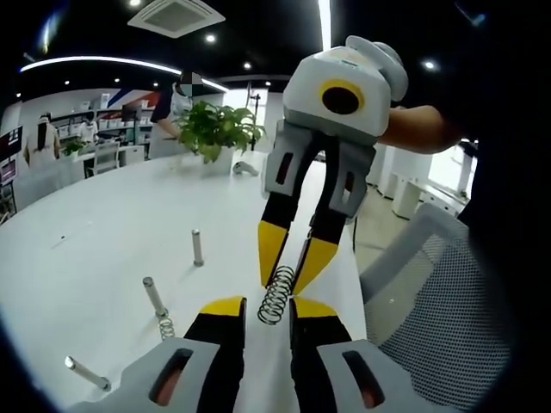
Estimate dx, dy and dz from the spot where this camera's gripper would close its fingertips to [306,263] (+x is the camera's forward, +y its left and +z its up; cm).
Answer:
(0.3, -1.9, 2.4)

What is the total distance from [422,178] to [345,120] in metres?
4.599

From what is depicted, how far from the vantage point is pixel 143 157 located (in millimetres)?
2374

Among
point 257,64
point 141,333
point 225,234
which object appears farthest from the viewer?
point 257,64

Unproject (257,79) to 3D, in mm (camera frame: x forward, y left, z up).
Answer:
(4093, 430, 3746)

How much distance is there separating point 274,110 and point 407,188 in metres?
3.958

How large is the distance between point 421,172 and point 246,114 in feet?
14.367

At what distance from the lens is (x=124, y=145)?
8.530 ft

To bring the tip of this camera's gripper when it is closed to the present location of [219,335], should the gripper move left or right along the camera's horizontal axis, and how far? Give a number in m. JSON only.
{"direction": "left", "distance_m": 0.026}

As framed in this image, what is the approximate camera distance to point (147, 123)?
342.1 cm

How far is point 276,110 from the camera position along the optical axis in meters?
4.573

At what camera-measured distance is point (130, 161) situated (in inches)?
82.73

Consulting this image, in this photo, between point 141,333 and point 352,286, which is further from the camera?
point 352,286

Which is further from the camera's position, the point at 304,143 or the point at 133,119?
the point at 133,119

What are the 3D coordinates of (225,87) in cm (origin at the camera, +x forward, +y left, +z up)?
(450.0, 148.0, 388.2)

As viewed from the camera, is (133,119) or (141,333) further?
(133,119)

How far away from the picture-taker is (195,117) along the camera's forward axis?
25.05 inches

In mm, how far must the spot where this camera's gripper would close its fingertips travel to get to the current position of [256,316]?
92

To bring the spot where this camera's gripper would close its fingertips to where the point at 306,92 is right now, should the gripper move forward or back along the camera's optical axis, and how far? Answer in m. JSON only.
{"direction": "back", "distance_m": 0.024}

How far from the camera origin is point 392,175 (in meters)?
3.824

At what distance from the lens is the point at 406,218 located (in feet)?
9.851

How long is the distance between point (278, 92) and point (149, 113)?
3.626 m

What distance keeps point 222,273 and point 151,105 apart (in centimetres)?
551.8

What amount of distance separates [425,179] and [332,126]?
4.614m

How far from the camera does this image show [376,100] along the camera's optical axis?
3.10 inches

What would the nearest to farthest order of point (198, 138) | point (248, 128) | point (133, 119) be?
1. point (198, 138)
2. point (248, 128)
3. point (133, 119)

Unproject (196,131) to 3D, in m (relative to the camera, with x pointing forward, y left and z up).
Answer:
(0.647, 0.314, 0.337)
